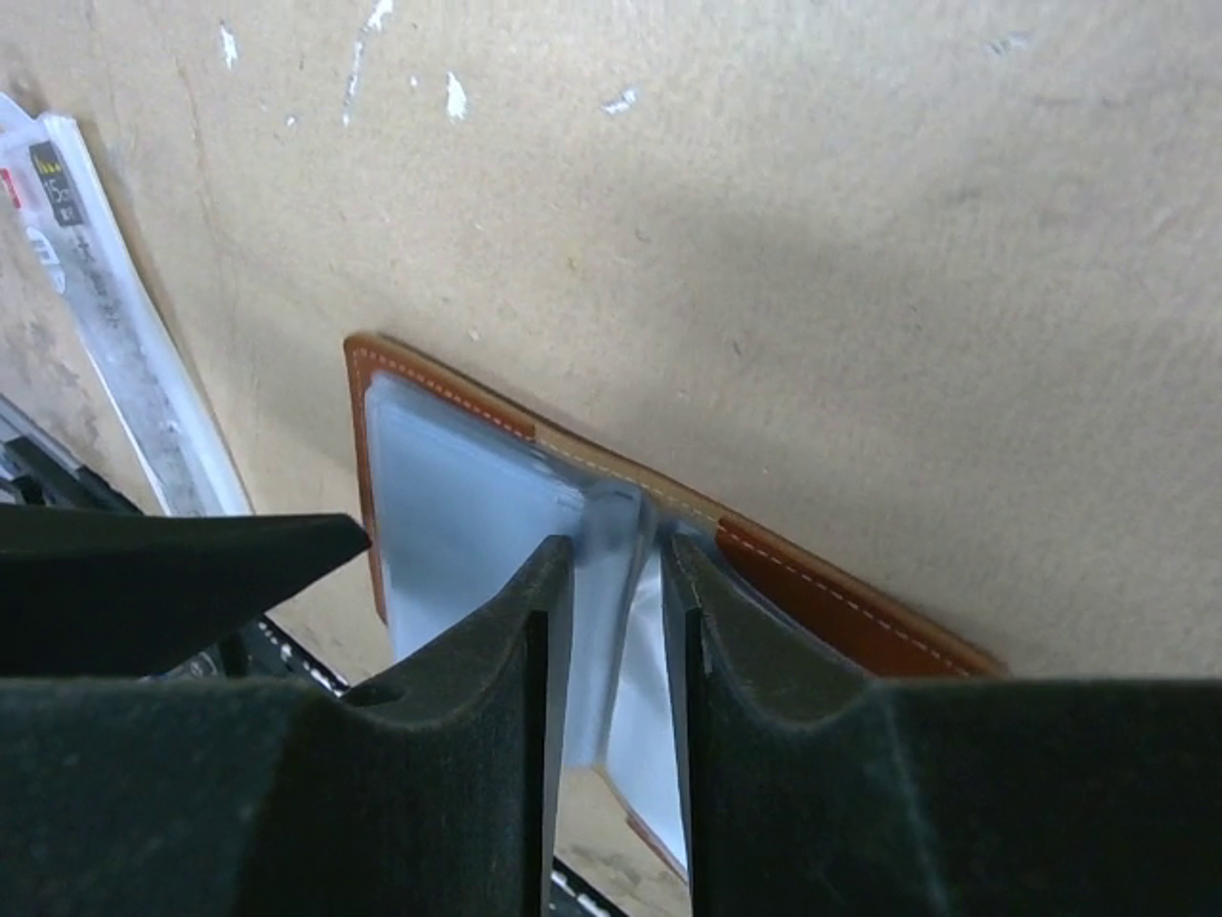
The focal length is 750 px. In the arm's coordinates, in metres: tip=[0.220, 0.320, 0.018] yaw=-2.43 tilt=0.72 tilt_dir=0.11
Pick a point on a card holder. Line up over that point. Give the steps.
Card holder: at (468, 478)
Spot straight below the gripper: (617, 548)
Offset right in the image ≈ -0.033 m
Offset up in the image ≈ 0.009 m
Image right, in the arm's axes = (cos(yaw), sin(yaw)) = (cos(-2.43), sin(-2.43)) = (-0.757, -0.653)
Image up, in the arm's axes = (-sin(yaw), cos(yaw)) = (0.653, -0.757)
Move = offset right × image right + offset up × image up = -0.033 × (-0.757, -0.653) + 0.009 × (0.653, -0.757) = (0.031, 0.015) m
Target = tip + move = (0.220, 0.320) + (0.031, 0.015) = (0.251, 0.335) m
Length of the move = √(0.031² + 0.015²) = 0.034 m
Already lined up (within 0.02 m)? 0.034 ≥ 0.02, so no
